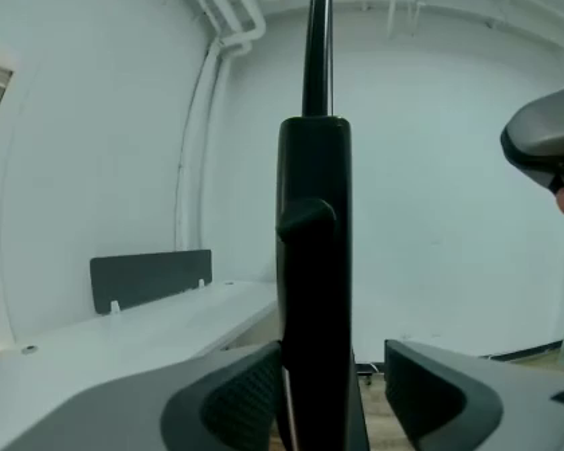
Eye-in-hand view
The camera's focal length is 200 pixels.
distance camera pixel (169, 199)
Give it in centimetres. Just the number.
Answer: 129.1
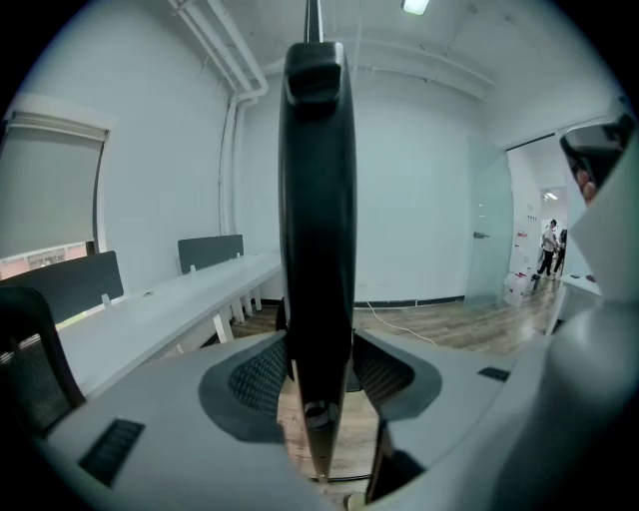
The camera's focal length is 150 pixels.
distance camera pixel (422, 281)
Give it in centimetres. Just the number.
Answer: 167.4
